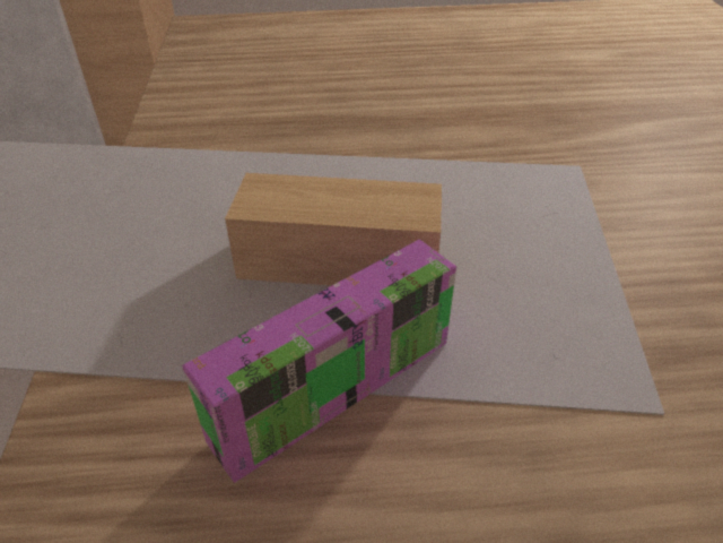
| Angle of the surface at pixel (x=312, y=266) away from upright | 0° |
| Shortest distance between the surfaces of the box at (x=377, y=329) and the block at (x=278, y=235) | 23 millimeters |
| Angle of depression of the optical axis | 42° |
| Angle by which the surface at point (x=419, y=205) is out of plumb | 90° |
